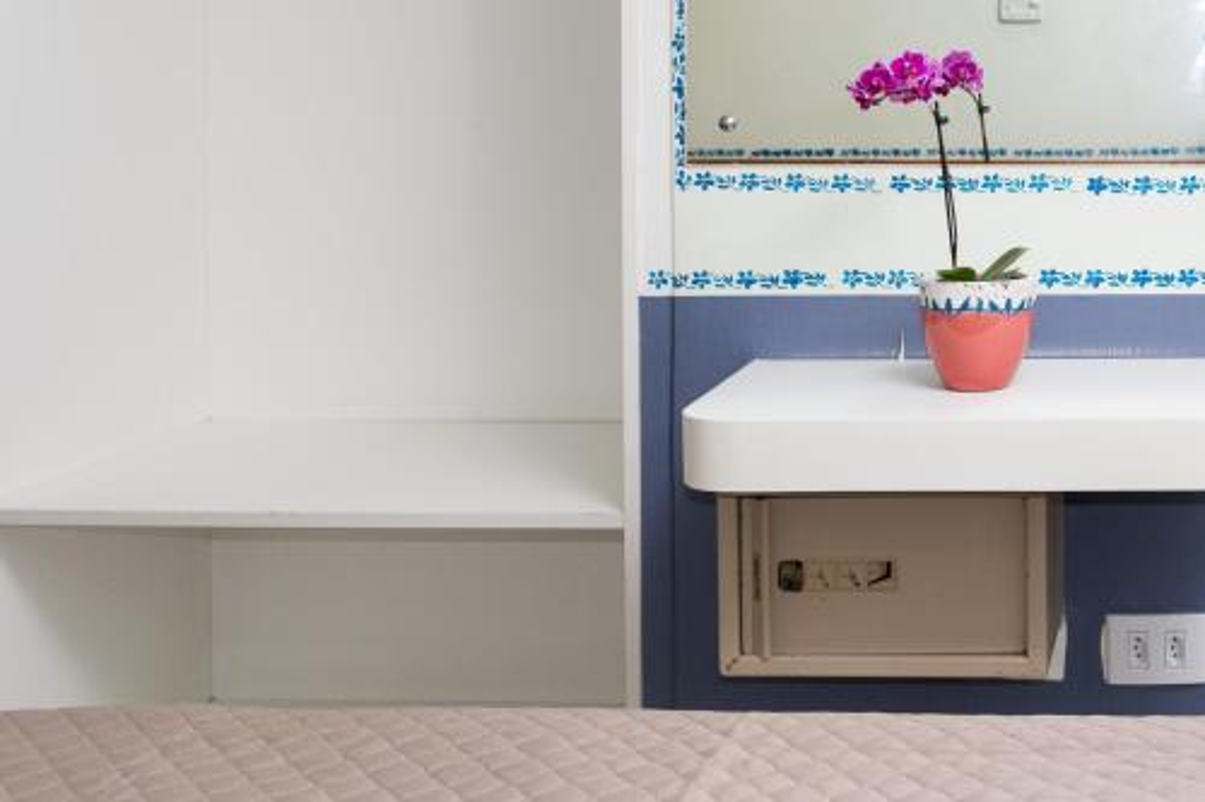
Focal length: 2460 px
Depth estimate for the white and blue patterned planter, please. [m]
2.66 meters.
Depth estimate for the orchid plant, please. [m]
2.79 meters.
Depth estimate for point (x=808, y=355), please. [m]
3.01 meters.
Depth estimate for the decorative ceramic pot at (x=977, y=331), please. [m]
2.65 meters.
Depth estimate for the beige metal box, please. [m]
3.00 meters.
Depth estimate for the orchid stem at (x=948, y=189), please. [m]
2.91 meters.
